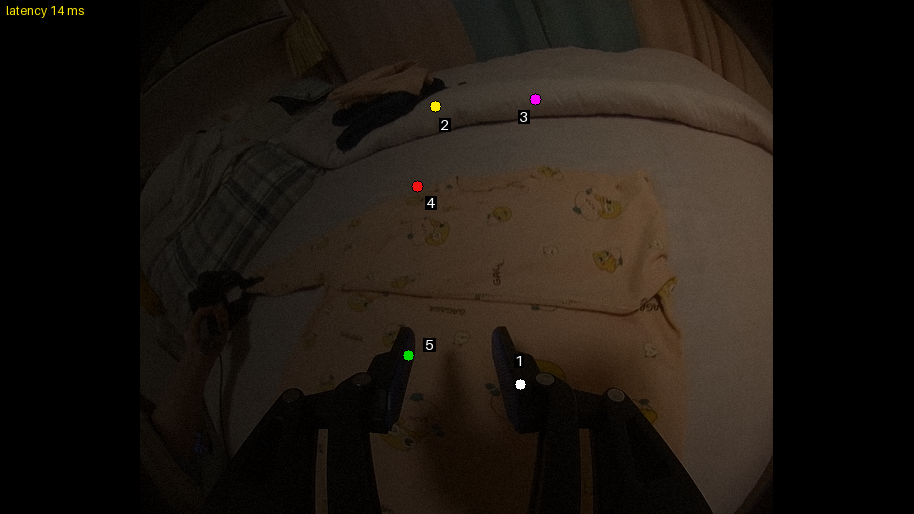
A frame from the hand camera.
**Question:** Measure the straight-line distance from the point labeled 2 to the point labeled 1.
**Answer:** Approx. 52.8 centimetres

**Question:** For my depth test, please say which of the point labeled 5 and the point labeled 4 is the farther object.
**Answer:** The point labeled 4

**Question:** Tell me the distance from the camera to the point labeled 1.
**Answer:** Approx. 7.3 centimetres

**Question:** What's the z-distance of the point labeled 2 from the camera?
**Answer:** Approx. 43.3 centimetres

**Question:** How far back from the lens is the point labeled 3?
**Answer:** Approx. 32.7 centimetres

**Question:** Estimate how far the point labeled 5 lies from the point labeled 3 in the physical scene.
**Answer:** Approx. 43.2 centimetres

